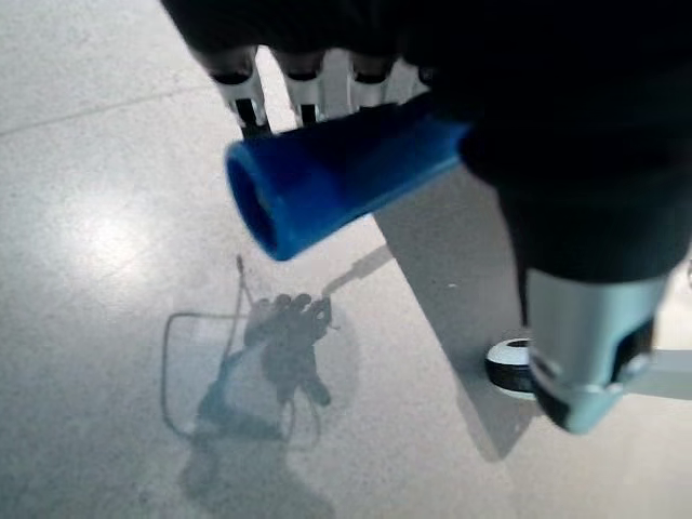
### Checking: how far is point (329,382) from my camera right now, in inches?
Somewhere near 16.3 in.

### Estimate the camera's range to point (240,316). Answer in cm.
Point (240,316) sits about 38.9 cm away.

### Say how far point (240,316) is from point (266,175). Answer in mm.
About 297 mm apart.

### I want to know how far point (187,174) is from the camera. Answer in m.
It's 0.401 m away.

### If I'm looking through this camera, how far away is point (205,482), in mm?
It's roughly 346 mm from the lens.

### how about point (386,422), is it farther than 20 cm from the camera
yep

